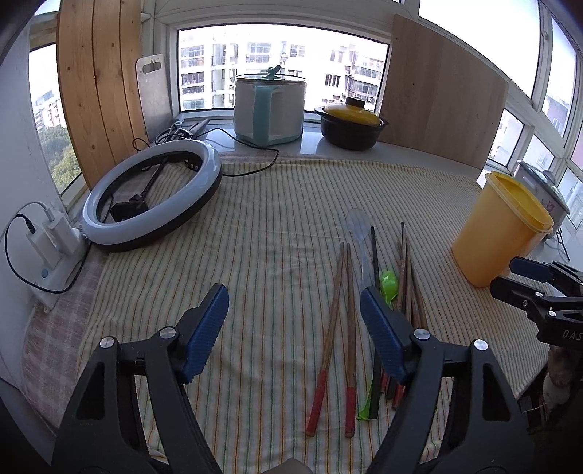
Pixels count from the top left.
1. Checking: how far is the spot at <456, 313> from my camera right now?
21.4 cm
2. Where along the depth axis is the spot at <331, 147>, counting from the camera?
51.0 cm
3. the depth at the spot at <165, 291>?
20.0 cm
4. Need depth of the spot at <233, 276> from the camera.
22.9 cm
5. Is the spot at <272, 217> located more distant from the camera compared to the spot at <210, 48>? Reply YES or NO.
NO
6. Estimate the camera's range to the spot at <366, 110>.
47.9 cm
